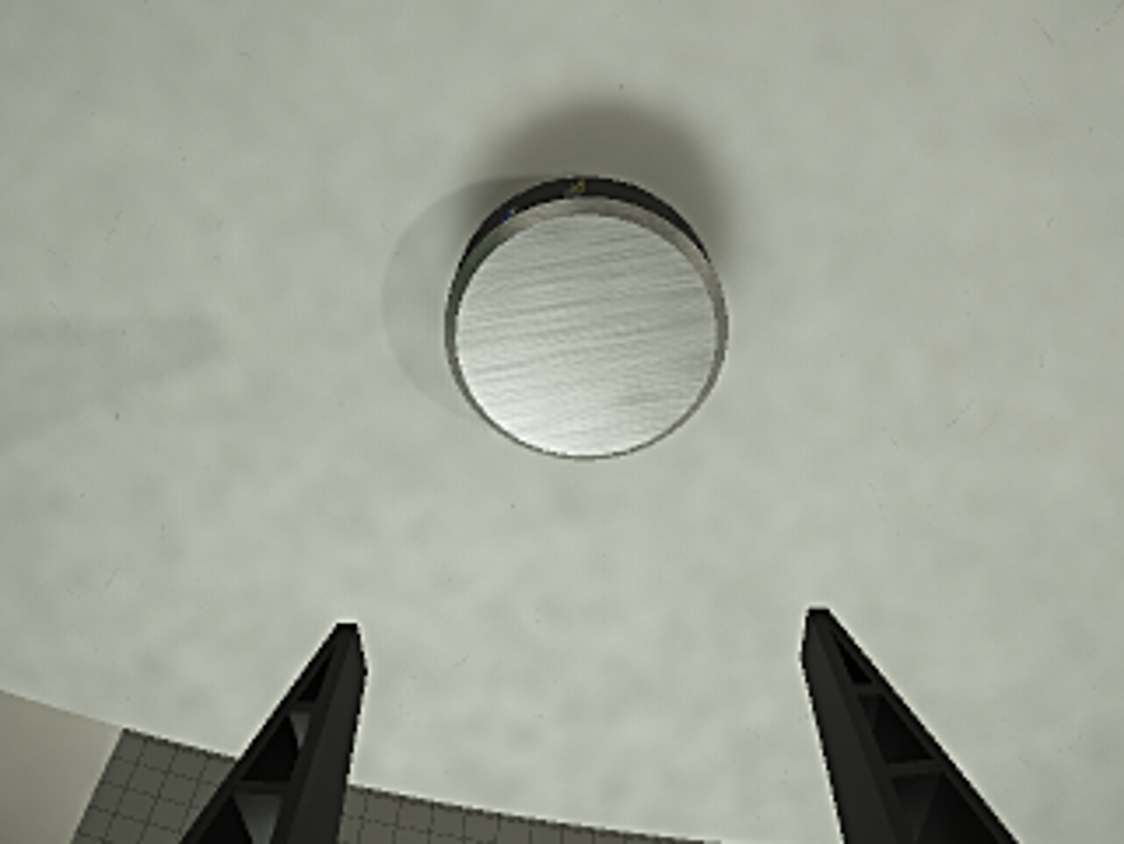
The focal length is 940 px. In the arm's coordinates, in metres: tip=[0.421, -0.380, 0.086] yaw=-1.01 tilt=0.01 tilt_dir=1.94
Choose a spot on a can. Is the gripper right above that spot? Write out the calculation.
Can: at (586, 320)
Going straight down, the gripper lands at: (578, 308)
Gap right in the picture ~ 0.002 m
Gap up in the picture ~ -0.004 m
Picture right, in the arm's axes = (cos(yaw), sin(yaw)) = (cos(-1.01), sin(-1.01)) = (0.532, -0.847)
Picture up, in the arm's axes = (-sin(yaw), cos(yaw)) = (0.847, 0.532)
Move = gap right * picture right + gap up * picture up = 0.002 * (0.532, -0.847) + (-0.004) * (0.847, 0.532) = (-0.002, -0.004) m
New position = tip + move = (0.421, -0.380) + (-0.002, -0.004) = (0.419, -0.384) m
Length of the move = sqrt((-0.002)**2 + (-0.004)**2) = 0.004 m
Lined up (within 0.02 m)? 0.004 < 0.02, so yes
